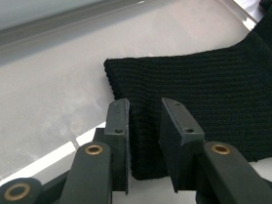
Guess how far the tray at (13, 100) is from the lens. 11.2 centimetres, roughly.
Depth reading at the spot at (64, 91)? Roughly 12.2 centimetres.
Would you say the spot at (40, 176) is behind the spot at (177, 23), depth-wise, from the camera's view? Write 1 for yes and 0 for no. 0
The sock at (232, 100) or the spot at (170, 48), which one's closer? The sock at (232, 100), it seems.
